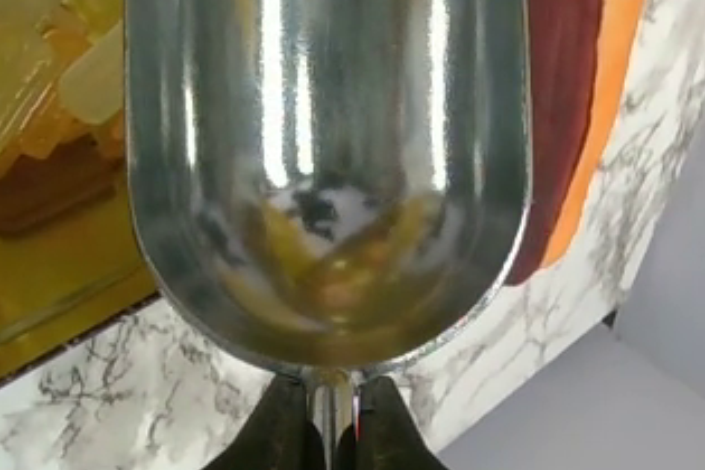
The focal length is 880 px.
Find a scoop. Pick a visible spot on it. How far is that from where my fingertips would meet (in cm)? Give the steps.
Where the fingertips would meet: pixel (339, 392), depth ≈ 14.9 cm
Scoop: pixel (327, 34), depth ≈ 12.5 cm
Forward = object depth - fingertip depth = 12.5 - 14.9 = -2.4 cm
Right of the fingertips ≈ -0.1 cm
Down from the fingertips ≈ -5.4 cm
Total distance = √(forward² + right² + down²) = √((-2.4)² + (-0.1)² + (-5.4)²) = 5.9 cm
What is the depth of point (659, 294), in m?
0.616
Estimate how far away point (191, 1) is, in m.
0.123
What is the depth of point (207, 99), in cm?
12.4
